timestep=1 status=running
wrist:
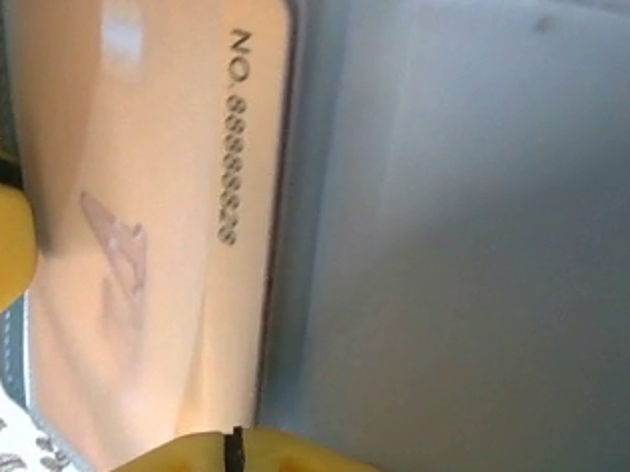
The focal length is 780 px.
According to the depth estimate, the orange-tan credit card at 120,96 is 9cm from the camera.
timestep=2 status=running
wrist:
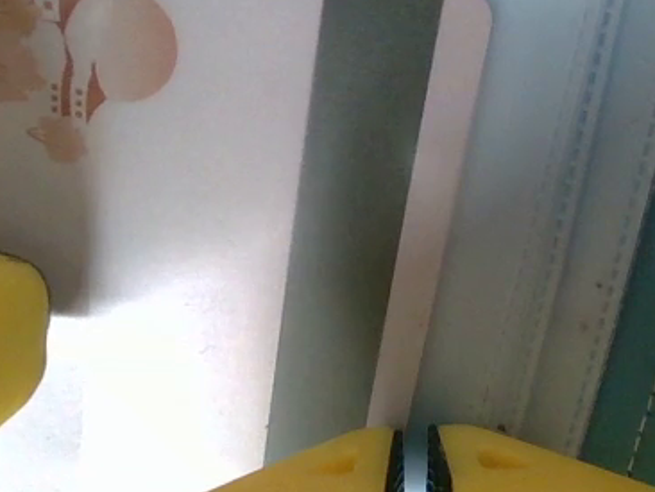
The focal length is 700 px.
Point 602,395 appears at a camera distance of 8cm.
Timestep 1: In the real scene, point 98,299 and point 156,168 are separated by 3cm, point to point.
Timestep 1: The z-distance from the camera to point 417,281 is 8cm.
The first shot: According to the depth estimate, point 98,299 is 11cm from the camera.
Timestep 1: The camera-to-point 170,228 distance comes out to 9cm.
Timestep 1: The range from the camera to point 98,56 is 10cm.
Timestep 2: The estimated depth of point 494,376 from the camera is 9cm.
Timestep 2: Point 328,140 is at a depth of 8cm.
